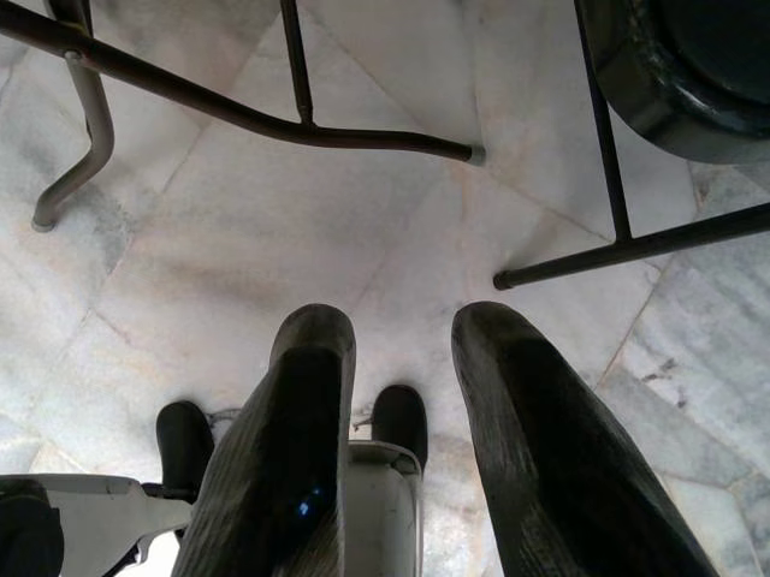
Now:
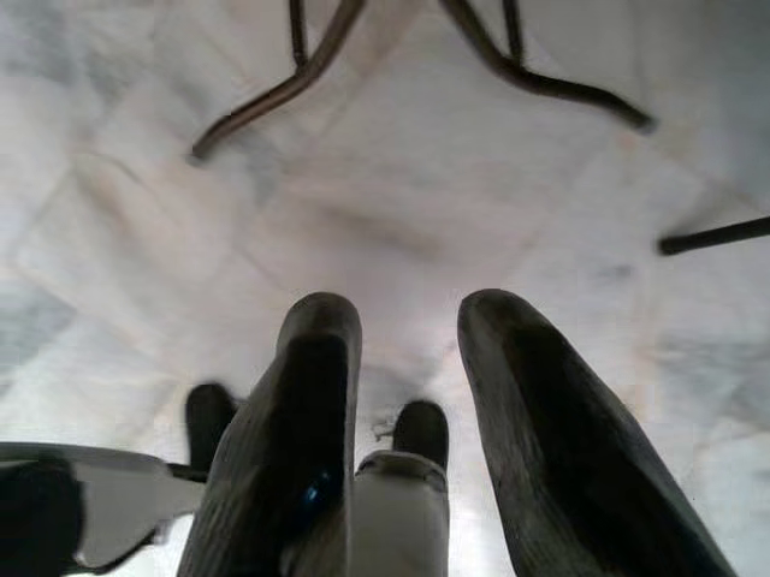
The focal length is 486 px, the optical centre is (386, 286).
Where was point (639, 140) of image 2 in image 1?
[472, 170]
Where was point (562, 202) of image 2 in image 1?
[398, 242]
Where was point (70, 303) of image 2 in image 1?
out of view
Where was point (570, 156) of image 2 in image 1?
[405, 195]
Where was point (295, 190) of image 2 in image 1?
[141, 248]
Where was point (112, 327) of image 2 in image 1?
out of view
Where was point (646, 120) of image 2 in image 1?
[475, 151]
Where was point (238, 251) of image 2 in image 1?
[92, 313]
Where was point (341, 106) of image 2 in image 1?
[179, 161]
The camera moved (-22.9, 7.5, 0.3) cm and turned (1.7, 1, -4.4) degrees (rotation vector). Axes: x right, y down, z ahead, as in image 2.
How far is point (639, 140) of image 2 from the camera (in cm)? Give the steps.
Same point in image 1: (472, 170)
Lens distortion: small
Corrected for the turn = (472, 170) rotated by (-1.7, -1, 4.4) degrees = (471, 192)
Parallax in x = 471 - 639 = -168 px
Pixels from centre = 471 - 386 = 85 px
Depth = (focal length × move right - pixels from centre × move ahead) / parallax = (486 × (-22.9) - 85 × 0.3) / (-168) = (-11129.4 - 25.5) / (-168) = -11154.9 / (-168) = 66.4 cm
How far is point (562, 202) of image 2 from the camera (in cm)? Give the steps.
Same point in image 1: (398, 242)
Lens distortion: small
Corrected for the turn = (398, 242) rotated by (-1.7, -1, 4.4) degrees = (392, 257)
Parallax in x = 392 - 562 = -170 px
Pixels from centre = 392 - 386 = 6 px
Depth = (focal length × move right - pixels from centre × move ahead) / parallax = (486 × (-22.9) - 6 × 0.3) / (-170) = (-11129.4 - 1.8) / (-170) = -11131.2 / (-170) = 65.5 cm
